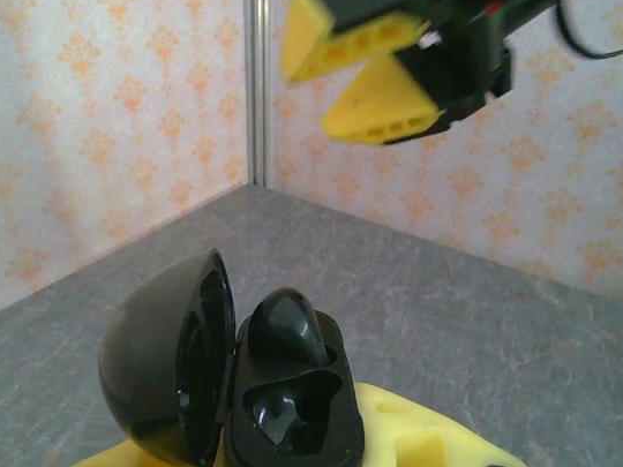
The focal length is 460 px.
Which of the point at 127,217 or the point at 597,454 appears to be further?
the point at 127,217

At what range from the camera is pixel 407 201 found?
0.822m

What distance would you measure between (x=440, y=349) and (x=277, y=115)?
1.822 feet

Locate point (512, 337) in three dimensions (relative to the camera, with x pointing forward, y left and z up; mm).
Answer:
(573, -250, -129)

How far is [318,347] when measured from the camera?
3.08 inches

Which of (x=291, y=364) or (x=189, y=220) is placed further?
(x=189, y=220)

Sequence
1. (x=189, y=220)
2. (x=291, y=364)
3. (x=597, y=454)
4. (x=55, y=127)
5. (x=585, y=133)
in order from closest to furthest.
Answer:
(x=291, y=364) < (x=597, y=454) < (x=55, y=127) < (x=585, y=133) < (x=189, y=220)

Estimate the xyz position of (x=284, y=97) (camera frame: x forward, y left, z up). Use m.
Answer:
(0.870, 0.052, 0.259)

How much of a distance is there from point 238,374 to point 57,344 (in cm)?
53.8

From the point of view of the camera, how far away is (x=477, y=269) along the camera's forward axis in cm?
70.3

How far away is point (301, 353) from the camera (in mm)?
76

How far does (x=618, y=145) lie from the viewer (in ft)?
2.050

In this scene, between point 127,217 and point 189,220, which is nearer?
point 127,217

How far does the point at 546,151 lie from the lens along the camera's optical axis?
0.674 metres

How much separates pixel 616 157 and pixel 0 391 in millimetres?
803

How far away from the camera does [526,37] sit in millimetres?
630

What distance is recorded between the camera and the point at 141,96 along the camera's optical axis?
0.677 m

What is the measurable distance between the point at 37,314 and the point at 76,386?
0.151 metres

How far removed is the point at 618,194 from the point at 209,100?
64.8cm

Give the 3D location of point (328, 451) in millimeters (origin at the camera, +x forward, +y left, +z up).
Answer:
(60, -2, -29)

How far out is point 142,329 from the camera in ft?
0.206

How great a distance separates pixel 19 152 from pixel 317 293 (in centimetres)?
42.4

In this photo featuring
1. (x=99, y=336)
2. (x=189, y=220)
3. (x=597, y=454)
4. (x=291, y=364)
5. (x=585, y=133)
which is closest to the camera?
(x=291, y=364)
